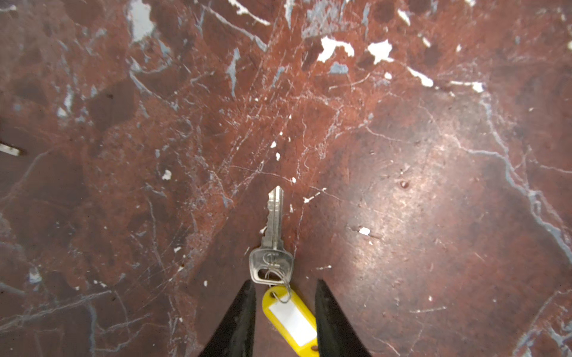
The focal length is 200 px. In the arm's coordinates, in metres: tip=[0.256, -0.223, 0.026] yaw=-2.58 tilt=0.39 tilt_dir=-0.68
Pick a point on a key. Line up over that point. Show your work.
Key: at (274, 229)
Where the gripper would land: (287, 270)
Offset right in the picture: about -0.008 m
Offset up in the picture: about 0.023 m
Picture right, in the arm's axes = (cos(yaw), sin(yaw)) = (cos(-2.58), sin(-2.58)) = (-0.846, -0.533)
Picture up, in the arm's axes = (-sin(yaw), cos(yaw)) = (0.533, -0.846)
Move = offset right * picture right + offset up * picture up = -0.008 * (-0.846, -0.533) + 0.023 * (0.533, -0.846) = (0.019, -0.015) m
New position = tip + move = (0.256, -0.223) + (0.019, -0.015) = (0.275, -0.238) m
Length of the move = sqrt(0.019^2 + (-0.015)^2) = 0.024 m
Lined up to begin with (within 0.02 m)? 0.024 >= 0.02, so no
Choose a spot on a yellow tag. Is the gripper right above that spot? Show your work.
Yellow tag: at (290, 319)
Where the gripper would land: (287, 270)
Offset right in the picture: about 0.001 m
Offset up in the picture: about -0.027 m
Picture right, in the arm's axes = (cos(yaw), sin(yaw)) = (cos(-2.58), sin(-2.58)) = (-0.846, -0.533)
Picture up, in the arm's axes = (-sin(yaw), cos(yaw)) = (0.533, -0.846)
Move = offset right * picture right + offset up * picture up = 0.001 * (-0.846, -0.533) + (-0.027) * (0.533, -0.846) = (-0.015, 0.022) m
New position = tip + move = (0.256, -0.223) + (-0.015, 0.022) = (0.241, -0.201) m
Length of the move = sqrt((-0.015)^2 + 0.022^2) = 0.027 m
Lined up (within 0.02 m)? 0.027 >= 0.02, so no
